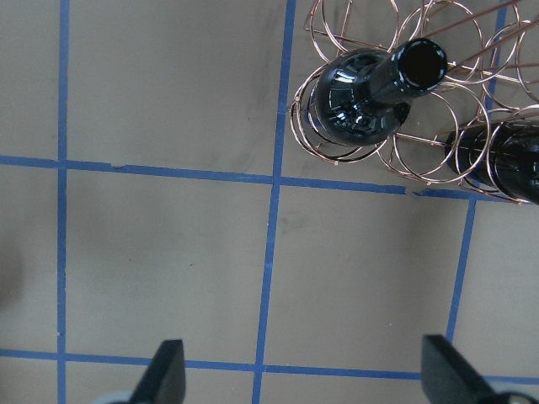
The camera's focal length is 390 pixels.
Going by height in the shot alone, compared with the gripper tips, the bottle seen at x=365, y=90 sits higher.
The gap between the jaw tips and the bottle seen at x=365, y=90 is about 168 mm.
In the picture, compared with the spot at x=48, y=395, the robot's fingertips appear higher.
